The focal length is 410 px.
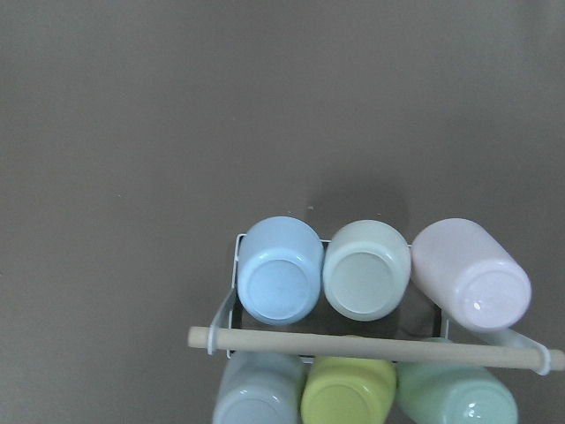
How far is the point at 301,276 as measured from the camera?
280 millimetres

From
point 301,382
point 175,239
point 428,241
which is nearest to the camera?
point 301,382

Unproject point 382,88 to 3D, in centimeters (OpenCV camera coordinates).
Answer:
(10.9, -13.8, 45.1)

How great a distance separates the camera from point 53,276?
1.430ft

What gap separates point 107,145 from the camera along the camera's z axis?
1.452 ft

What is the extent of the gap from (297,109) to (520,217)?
27.2 cm

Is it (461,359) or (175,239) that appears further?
(175,239)

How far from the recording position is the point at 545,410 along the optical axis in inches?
17.49

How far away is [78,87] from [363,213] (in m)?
0.338

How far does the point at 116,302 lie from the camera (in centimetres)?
43.6

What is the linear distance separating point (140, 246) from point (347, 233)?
0.242m

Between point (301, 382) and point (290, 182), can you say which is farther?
point (290, 182)

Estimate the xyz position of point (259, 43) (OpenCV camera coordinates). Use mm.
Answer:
(-26, -187, 450)

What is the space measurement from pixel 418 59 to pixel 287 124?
162mm

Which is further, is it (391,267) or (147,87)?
(147,87)

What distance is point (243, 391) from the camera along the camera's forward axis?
289mm

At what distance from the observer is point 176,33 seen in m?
0.449

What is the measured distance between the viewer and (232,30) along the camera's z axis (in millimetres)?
450

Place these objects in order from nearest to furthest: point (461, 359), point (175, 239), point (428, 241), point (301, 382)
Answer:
point (461, 359)
point (301, 382)
point (428, 241)
point (175, 239)

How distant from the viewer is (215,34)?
450 millimetres

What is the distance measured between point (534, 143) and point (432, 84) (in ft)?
0.430

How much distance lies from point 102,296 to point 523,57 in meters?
0.530

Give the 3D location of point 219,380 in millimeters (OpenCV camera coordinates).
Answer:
(-68, 176, 436)
